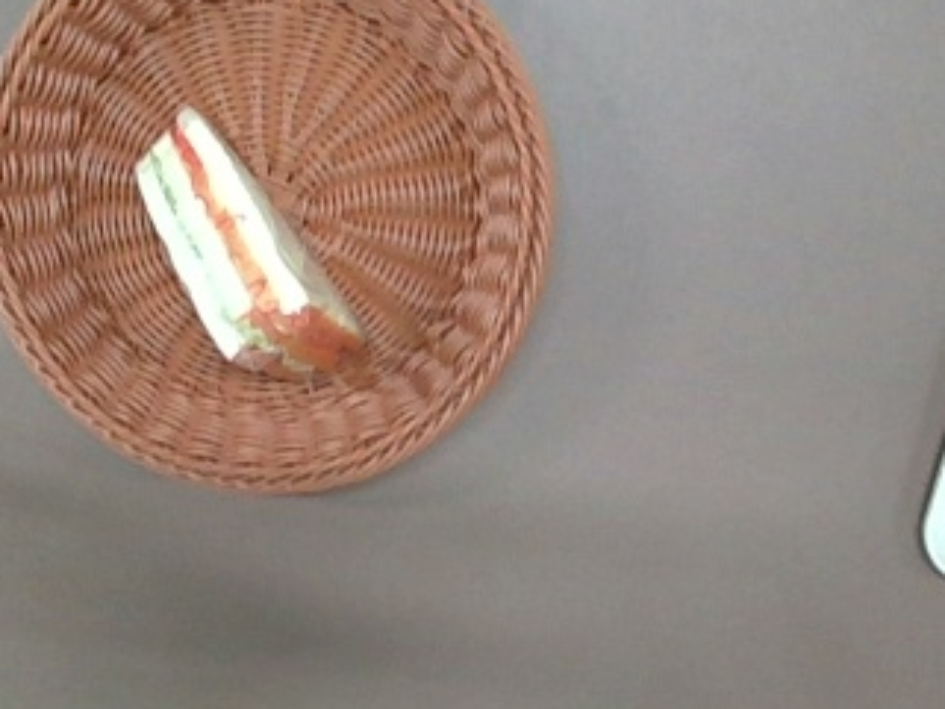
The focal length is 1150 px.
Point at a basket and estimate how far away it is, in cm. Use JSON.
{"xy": [80, 13], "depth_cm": 56.5}
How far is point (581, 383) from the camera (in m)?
0.645
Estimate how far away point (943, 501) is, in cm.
65.1
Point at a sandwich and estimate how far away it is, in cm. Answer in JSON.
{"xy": [245, 245], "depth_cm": 53.0}
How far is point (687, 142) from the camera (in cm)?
61.6
